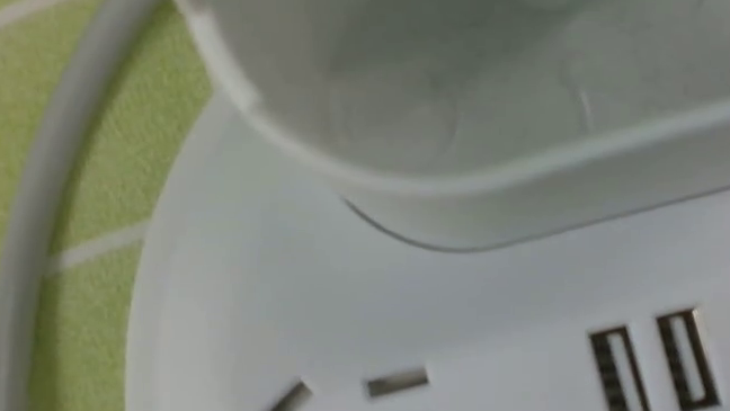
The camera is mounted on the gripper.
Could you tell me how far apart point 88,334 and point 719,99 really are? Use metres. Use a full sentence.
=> The distance of point 88,334 from point 719,99 is about 0.100 m.
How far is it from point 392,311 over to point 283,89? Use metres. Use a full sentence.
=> Point 392,311 and point 283,89 sit about 0.045 m from each other.
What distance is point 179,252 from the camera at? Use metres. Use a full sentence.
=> From the lens, point 179,252 is about 0.136 m away.
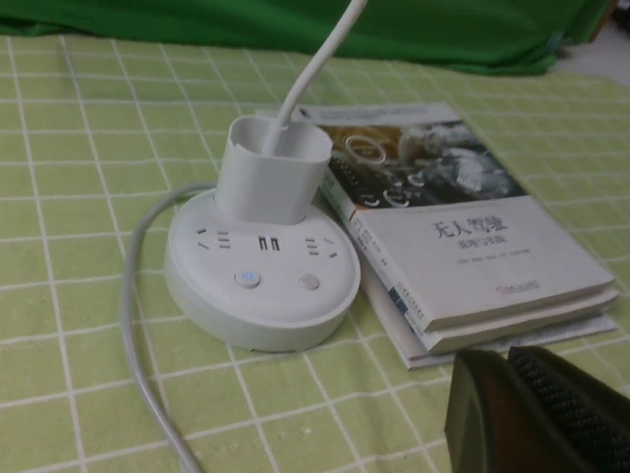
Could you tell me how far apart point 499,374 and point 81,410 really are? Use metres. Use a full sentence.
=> The distance of point 499,374 from point 81,410 is about 0.271 m.
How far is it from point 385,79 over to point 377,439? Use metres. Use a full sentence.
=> Point 385,79 and point 377,439 sit about 0.475 m from each other.
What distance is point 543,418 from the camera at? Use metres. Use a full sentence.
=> From the lens, point 543,418 is about 0.095 m away.
